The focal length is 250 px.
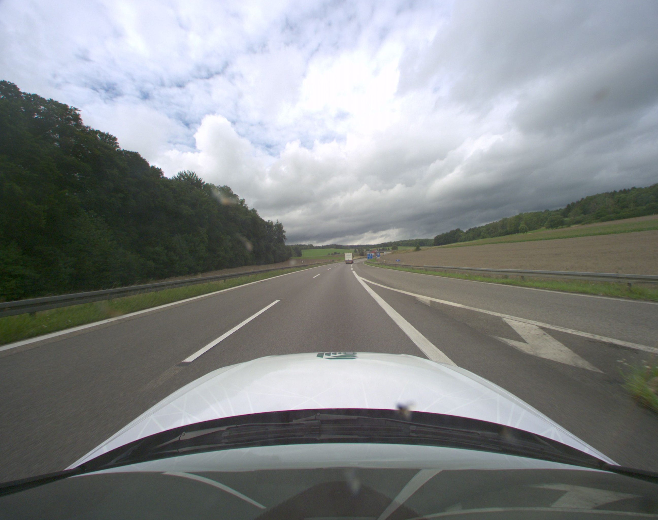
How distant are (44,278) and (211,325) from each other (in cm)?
4795

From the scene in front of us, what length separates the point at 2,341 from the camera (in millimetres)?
4810

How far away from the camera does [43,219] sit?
109ft

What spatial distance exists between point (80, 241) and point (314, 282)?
152 ft

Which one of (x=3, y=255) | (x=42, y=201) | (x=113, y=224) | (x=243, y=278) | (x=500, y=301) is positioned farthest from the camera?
(x=113, y=224)

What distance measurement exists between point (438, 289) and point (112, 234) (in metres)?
62.1

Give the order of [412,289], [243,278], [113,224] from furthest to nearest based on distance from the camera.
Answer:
[113,224], [243,278], [412,289]

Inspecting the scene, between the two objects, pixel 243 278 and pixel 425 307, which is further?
pixel 243 278

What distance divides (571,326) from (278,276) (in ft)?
72.6

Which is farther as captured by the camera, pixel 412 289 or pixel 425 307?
pixel 412 289

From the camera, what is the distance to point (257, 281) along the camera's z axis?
1850 cm

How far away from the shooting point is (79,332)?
5546 mm

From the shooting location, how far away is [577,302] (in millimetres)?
7698

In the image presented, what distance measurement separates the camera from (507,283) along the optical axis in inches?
515

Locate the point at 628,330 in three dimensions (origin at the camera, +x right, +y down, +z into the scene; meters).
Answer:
(5.75, 1.38, 4.80)

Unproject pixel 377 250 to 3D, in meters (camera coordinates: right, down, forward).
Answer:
(9.25, -1.61, 52.32)

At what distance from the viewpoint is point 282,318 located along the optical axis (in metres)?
6.55

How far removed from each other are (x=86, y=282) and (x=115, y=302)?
4897cm

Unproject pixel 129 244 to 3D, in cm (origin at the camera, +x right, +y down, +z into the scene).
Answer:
(-4389, -294, 5295)

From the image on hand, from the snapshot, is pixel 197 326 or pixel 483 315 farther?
pixel 483 315

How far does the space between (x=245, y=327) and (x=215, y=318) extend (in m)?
1.48

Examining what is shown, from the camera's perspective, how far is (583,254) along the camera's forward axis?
112 feet

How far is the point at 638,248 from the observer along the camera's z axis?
31336 millimetres
